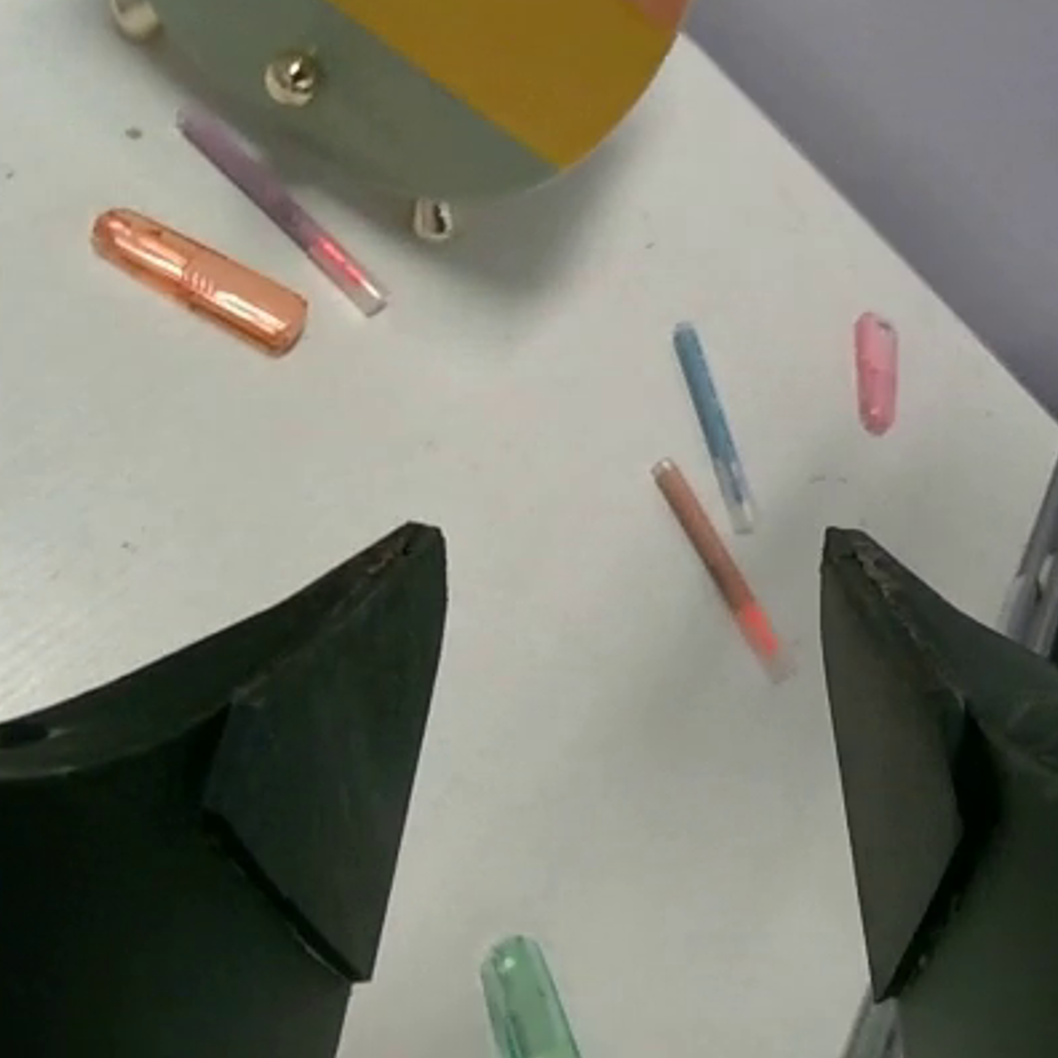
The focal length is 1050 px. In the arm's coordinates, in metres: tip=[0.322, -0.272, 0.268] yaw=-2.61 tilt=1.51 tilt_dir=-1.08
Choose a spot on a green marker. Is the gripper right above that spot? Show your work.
Green marker: pixel (530, 1021)
Spot straight below the gripper: (197, 883)
Offset right in the image ≈ 0.117 m
Offset up in the image ≈ -0.032 m
Image right, in the arm's axes = (cos(yaw), sin(yaw)) = (cos(-2.61), sin(-2.61)) = (-0.862, -0.507)
Image up, in the arm's axes = (-sin(yaw), cos(yaw)) = (0.507, -0.862)
Move = offset right · image right + offset up · image up = 0.117 · (-0.862, -0.507) + (-0.032) · (0.507, -0.862) = (-0.117, -0.032) m
New position = tip + move = (0.322, -0.272) + (-0.117, -0.032) = (0.205, -0.304) m
Length of the move = √((-0.117)² + (-0.032)²) = 0.121 m
Lined up (within 0.02 m)? 0.121 ≥ 0.02, so no
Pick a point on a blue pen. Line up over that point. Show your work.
Blue pen: pixel (730, 474)
Spot straight below the gripper: (197, 883)
Offset right in the image ≈ 0.208 m
Offset up in the image ≈ 0.223 m
Image right, in the arm's axes = (cos(yaw), sin(yaw)) = (cos(-2.61), sin(-2.61)) = (-0.862, -0.507)
Image up, in the arm's axes = (-sin(yaw), cos(yaw)) = (0.507, -0.862)
Move = offset right · image right + offset up · image up = 0.208 · (-0.862, -0.507) + 0.223 · (0.507, -0.862) = (-0.066, -0.298) m
New position = tip + move = (0.322, -0.272) + (-0.066, -0.298) = (0.256, -0.570) m
Length of the move = √((-0.066)² + (-0.298)²) = 0.305 m
Lined up already (within 0.02 m)? 0.305 ≥ 0.02, so no
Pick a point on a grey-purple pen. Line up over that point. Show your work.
Grey-purple pen: pixel (215, 140)
Spot straight below the gripper: (197, 883)
Offset right in the image ≈ -0.071 m
Offset up in the image ≈ 0.297 m
Image right, in the arm's axes = (cos(yaw), sin(yaw)) = (cos(-2.61), sin(-2.61)) = (-0.862, -0.507)
Image up, in the arm's axes = (-sin(yaw), cos(yaw)) = (0.507, -0.862)
Move = offset right · image right + offset up · image up = -0.071 · (-0.862, -0.507) + 0.297 · (0.507, -0.862) = (0.212, -0.220) m
New position = tip + move = (0.322, -0.272) + (0.212, -0.220) = (0.534, -0.492) m
Length of the move = √(0.212² + (-0.220)²) = 0.306 m
Lined up already (within 0.02 m)? 0.306 ≥ 0.02, so no
